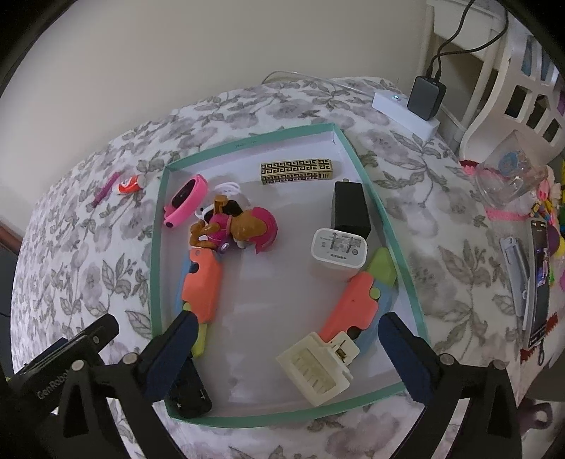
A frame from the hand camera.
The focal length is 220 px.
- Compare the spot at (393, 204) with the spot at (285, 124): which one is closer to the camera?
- the spot at (393, 204)
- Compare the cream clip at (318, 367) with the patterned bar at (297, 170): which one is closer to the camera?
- the cream clip
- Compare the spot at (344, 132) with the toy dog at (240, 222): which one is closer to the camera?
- the toy dog at (240, 222)
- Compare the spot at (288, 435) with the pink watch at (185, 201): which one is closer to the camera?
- the spot at (288, 435)
